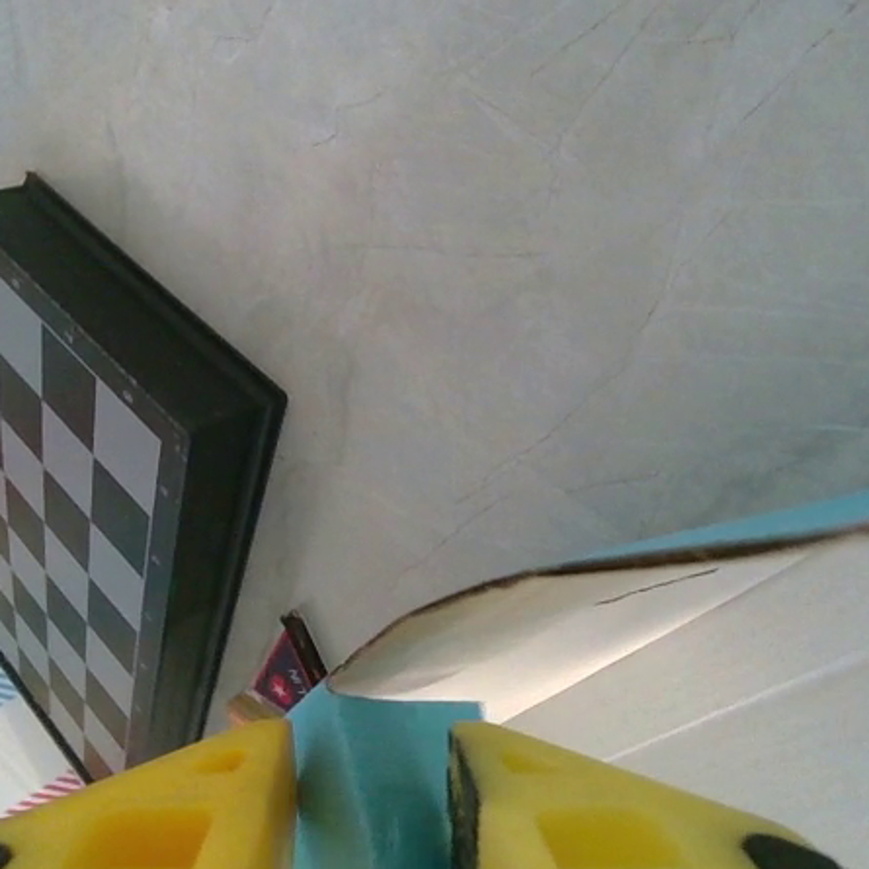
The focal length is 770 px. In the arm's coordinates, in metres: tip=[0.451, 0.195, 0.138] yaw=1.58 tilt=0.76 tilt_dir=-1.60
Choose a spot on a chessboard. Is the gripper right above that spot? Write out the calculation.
Chessboard: pixel (104, 483)
Where the gripper would land: (370, 760)
Offset right in the image ≈ -0.225 m
Offset up in the image ≈ -0.063 m (measured parallel to the ground, though from here the point appears above the landing spot)
Image right, in the arm's axes = (cos(yaw), sin(yaw)) = (cos(1.58), sin(1.58)) = (-0.009, 1.000)
Image up, in the arm's axes = (-sin(yaw), cos(yaw)) = (-1.000, -0.009)
Move = offset right × image right + offset up × image up = -0.225 × (-0.009, 1.000) + (-0.063) × (-1.000, -0.009) = (0.065, -0.224) m
Goal = tip + move = (0.451, 0.195) + (0.065, -0.224) = (0.516, -0.029) m
Length of the move = √(0.065² + (-0.224)²) = 0.233 m
Lined up (within 0.02 m)? 0.233 ≥ 0.02, so no
